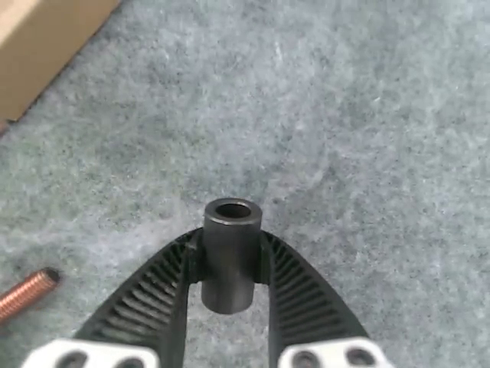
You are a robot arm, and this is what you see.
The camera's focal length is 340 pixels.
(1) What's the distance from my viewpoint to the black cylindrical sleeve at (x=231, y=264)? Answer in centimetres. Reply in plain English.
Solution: Seen from the camera, the black cylindrical sleeve at (x=231, y=264) lies at a depth of 11.4 centimetres.
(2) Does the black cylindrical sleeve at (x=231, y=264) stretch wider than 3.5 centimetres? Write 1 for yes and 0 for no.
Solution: 0
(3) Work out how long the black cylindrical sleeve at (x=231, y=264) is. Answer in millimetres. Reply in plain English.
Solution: Lengthwise, the black cylindrical sleeve at (x=231, y=264) comes in at around 40 millimetres.
